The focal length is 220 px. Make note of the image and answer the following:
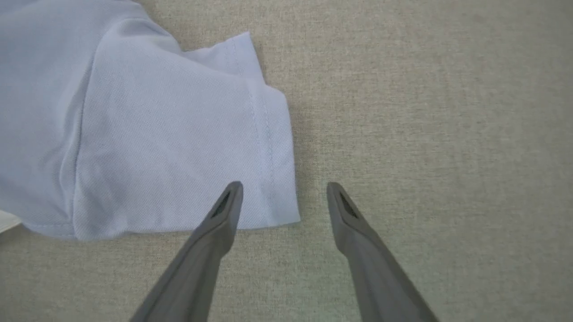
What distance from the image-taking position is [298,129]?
0.450 ft

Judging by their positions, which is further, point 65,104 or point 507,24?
point 507,24

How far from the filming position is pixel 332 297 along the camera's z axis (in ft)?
0.38

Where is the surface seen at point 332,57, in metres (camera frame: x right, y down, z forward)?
(0.032, -0.071, 0.150)

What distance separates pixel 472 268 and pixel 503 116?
0.10m

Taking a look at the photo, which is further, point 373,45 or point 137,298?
point 373,45

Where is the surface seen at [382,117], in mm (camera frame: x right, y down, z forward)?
(61, -27, 137)

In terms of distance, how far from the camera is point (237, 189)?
0.320 ft

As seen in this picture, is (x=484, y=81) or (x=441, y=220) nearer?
(x=441, y=220)

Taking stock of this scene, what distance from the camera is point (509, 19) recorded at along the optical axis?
6.35 inches

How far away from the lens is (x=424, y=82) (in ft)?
0.47

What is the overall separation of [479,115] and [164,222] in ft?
0.67

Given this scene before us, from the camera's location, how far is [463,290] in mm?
113

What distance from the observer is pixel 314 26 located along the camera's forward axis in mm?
158

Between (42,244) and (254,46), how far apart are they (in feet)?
0.62

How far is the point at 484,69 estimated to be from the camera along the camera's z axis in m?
0.14

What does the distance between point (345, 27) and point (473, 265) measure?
0.554 ft

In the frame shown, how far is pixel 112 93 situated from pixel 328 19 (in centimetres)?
15.0

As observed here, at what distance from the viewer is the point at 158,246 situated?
12.8 cm

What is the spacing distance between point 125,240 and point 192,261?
0.09m

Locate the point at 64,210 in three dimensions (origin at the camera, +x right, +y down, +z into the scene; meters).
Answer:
(-0.119, 0.027, 0.115)
